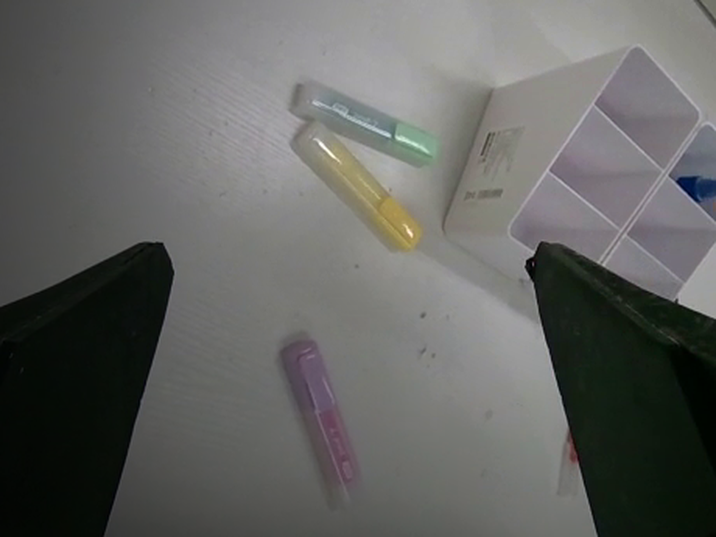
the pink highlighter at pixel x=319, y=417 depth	39.9 centimetres.
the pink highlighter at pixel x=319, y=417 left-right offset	3.0 centimetres left.
